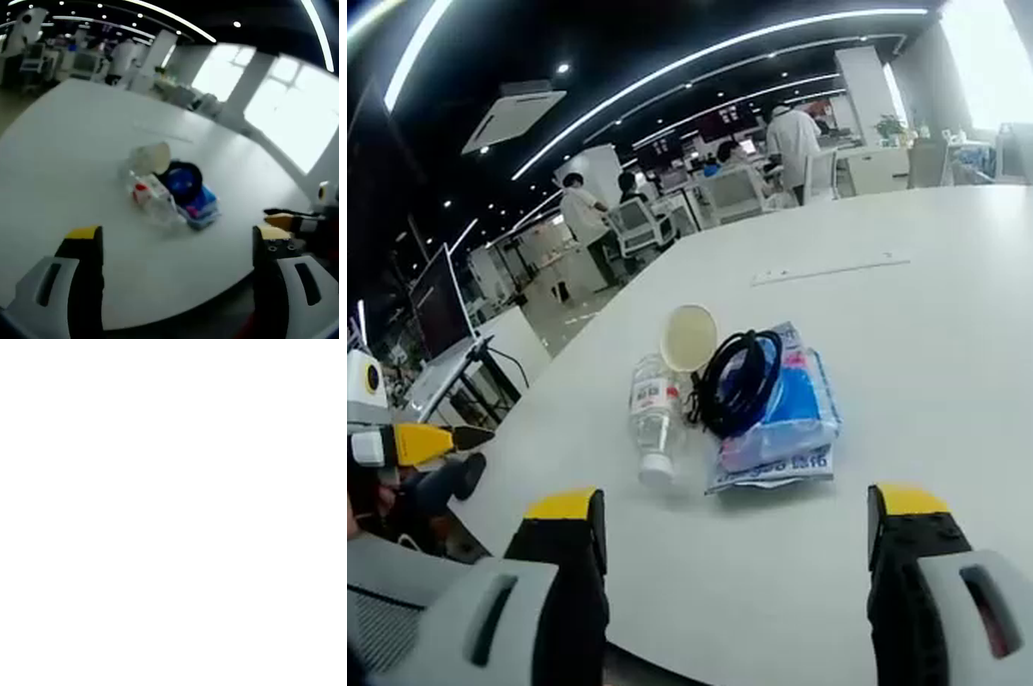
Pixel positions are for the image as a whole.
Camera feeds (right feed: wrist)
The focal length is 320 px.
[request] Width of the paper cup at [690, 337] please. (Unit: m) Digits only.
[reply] 0.06
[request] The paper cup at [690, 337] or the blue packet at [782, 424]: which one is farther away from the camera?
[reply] paper cup
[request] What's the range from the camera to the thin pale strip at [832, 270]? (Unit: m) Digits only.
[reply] 0.52
